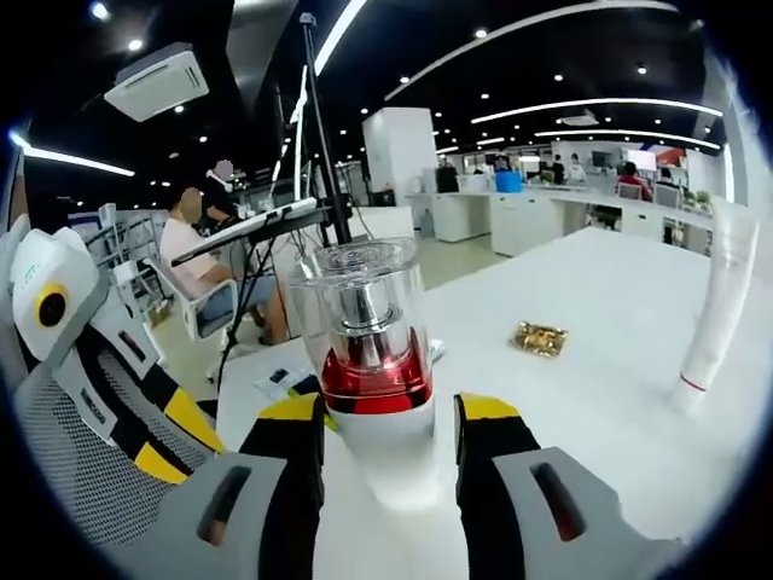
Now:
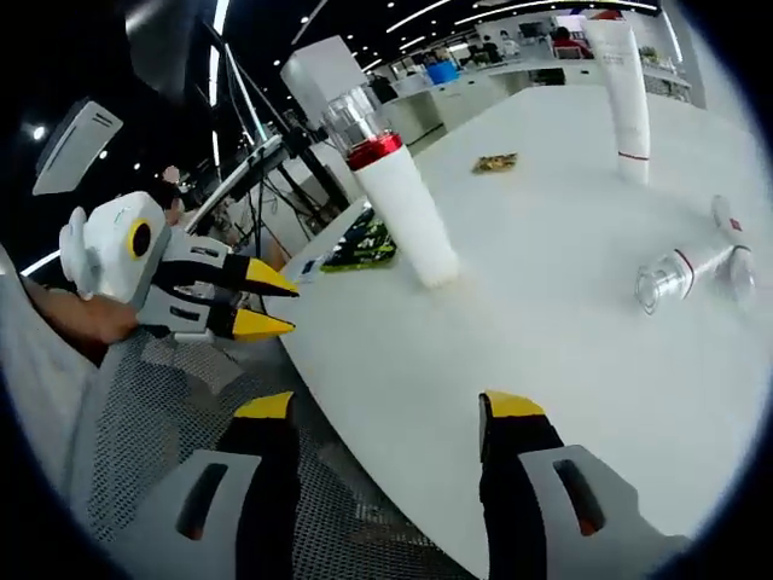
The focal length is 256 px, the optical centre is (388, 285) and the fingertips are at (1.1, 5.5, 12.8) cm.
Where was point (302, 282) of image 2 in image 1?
[265, 391]
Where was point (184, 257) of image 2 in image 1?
[110, 337]
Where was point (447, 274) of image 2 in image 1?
[414, 508]
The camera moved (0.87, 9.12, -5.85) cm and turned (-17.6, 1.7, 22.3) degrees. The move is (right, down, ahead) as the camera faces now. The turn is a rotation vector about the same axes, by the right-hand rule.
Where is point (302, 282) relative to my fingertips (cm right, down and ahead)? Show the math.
Match in image 1: (265, 391)
Lens distortion: too large to triangulate
Depth: about 33.9 cm
Right of the camera: about -11.9 cm
Down from the camera: about -0.4 cm
Offset = (right, down, depth) - fingertips = (-11.9, -0.4, 33.9) - (1.1, 5.5, 12.8) = (-13.0, -5.9, 21.1) cm
Between the fingers? no
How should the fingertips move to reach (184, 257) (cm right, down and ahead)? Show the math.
Match in image 1: (110, 337)
Lens distortion: too large to triangulate
Depth: about 15.5 cm
Right of the camera: about -16.3 cm
Down from the camera: about -2.2 cm
Offset = (right, down, depth) - fingertips = (-16.3, -2.2, 15.5) - (1.1, 5.5, 12.8) = (-17.4, -7.7, 2.7) cm
Between the fingers? no
